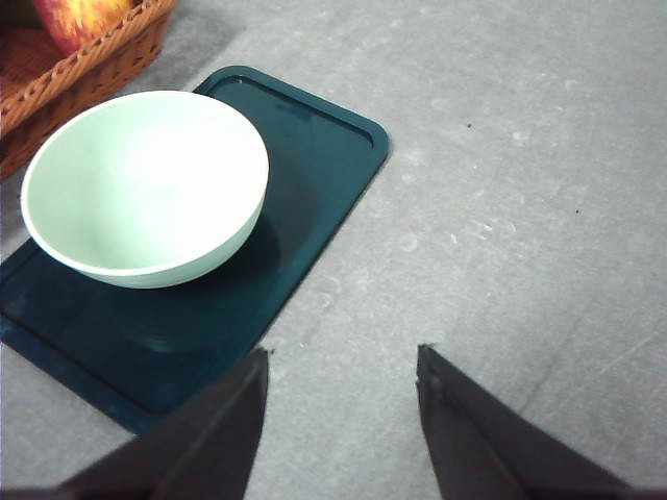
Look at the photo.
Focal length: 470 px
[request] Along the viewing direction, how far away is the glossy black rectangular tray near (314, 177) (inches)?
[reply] 13.7
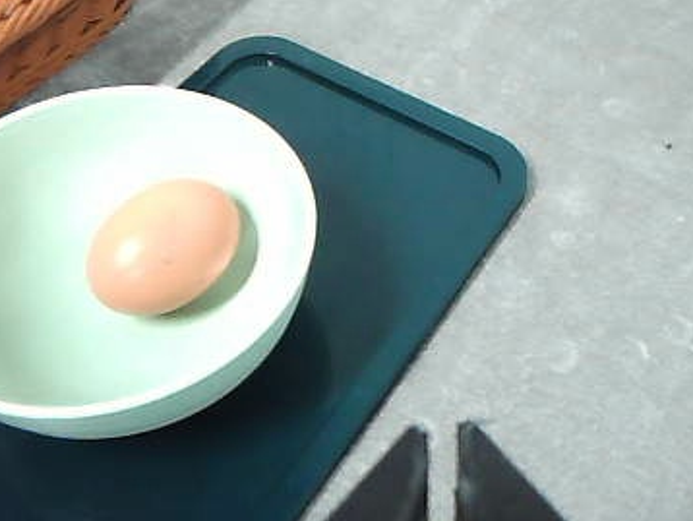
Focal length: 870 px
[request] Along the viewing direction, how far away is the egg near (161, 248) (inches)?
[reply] 12.4
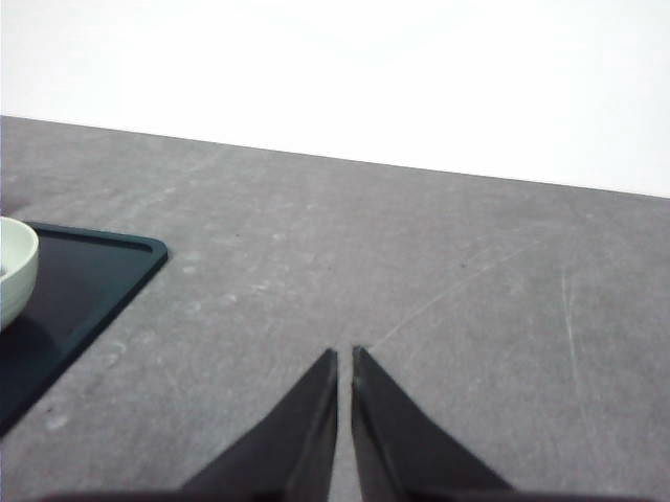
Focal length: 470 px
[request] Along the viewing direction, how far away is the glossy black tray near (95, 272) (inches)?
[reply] 15.4
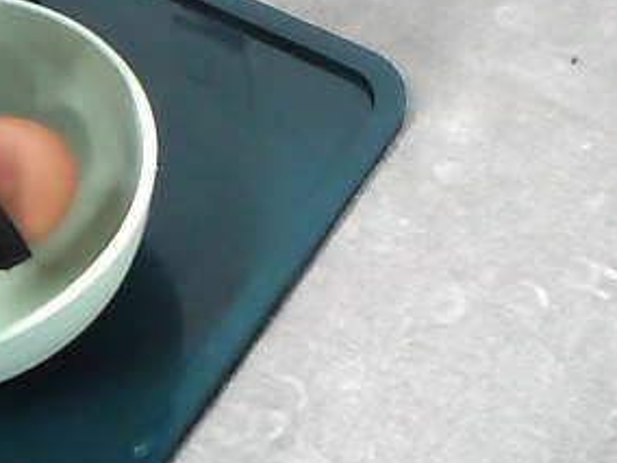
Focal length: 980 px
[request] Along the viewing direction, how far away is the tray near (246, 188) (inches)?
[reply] 13.6
